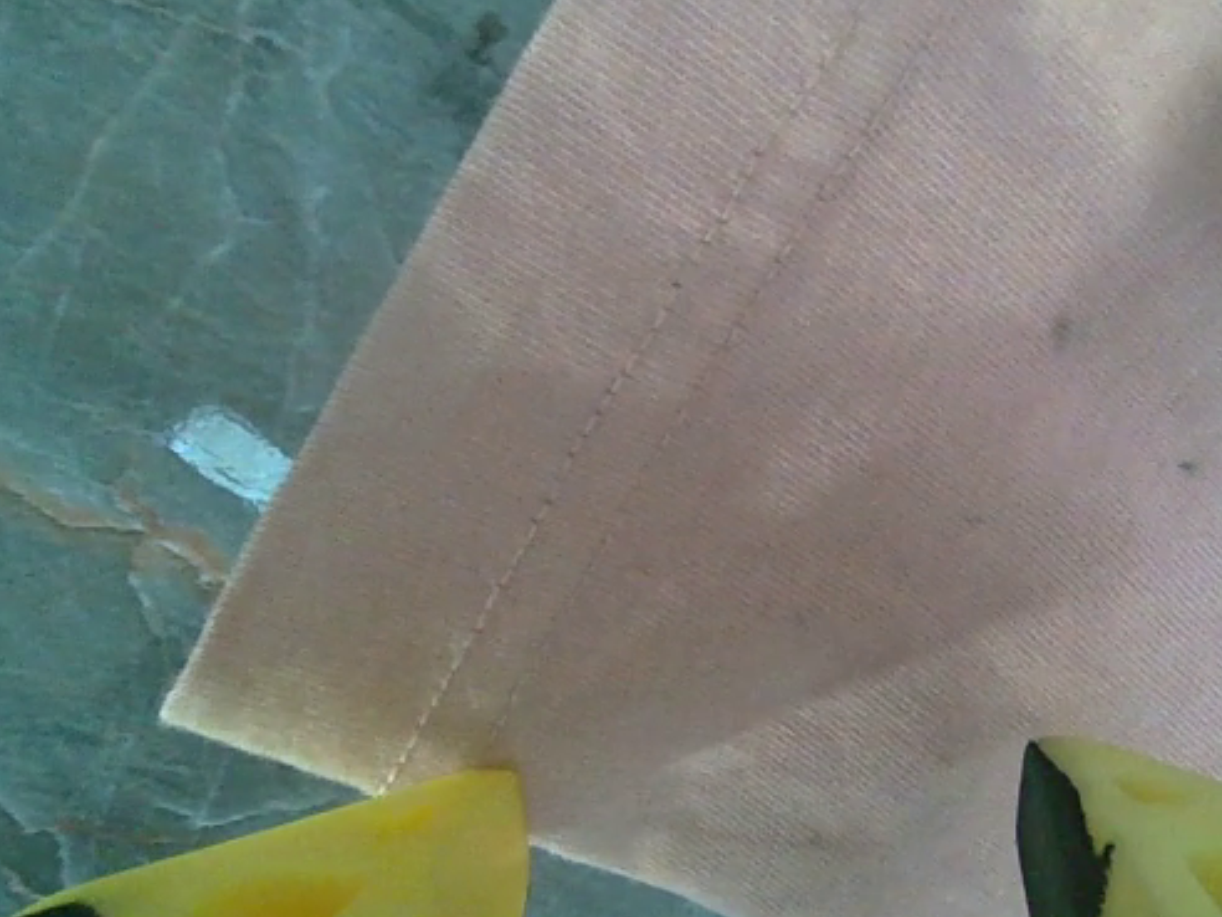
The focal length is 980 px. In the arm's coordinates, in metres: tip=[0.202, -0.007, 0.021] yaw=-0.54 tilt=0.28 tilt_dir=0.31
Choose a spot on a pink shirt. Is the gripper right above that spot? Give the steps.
Pink shirt: pixel (969, 329)
Where the gripper would land: (752, 733)
Offset right in the image ≈ 0.022 m
Offset up in the image ≈ 0.043 m
Image right, in the arm's axes = (cos(yaw), sin(yaw)) = (cos(-0.54), sin(-0.54)) = (0.858, -0.514)
Image up, in the arm's axes = (-sin(yaw), cos(yaw)) = (0.514, 0.858)
Move = offset right × image right + offset up × image up = 0.022 × (0.858, -0.514) + 0.043 × (0.514, 0.858) = (0.041, 0.026) m
New position = tip + move = (0.202, -0.007) + (0.041, 0.026) = (0.243, 0.019) m
Length of the move = √(0.041² + 0.026²) = 0.049 m
Lined up (within 0.02 m)? 0.049 ≥ 0.02, so no
